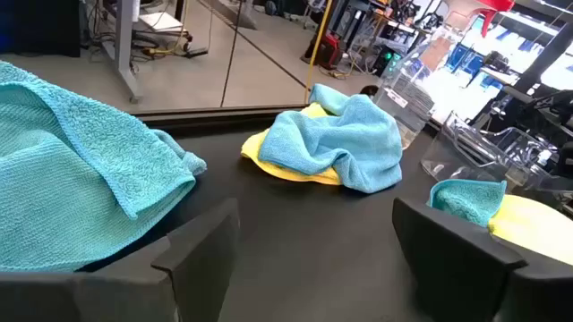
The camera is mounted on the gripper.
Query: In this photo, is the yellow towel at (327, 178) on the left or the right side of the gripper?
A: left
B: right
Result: B
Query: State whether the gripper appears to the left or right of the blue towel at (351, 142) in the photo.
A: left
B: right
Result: A
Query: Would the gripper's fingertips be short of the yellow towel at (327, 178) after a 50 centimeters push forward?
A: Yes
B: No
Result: B
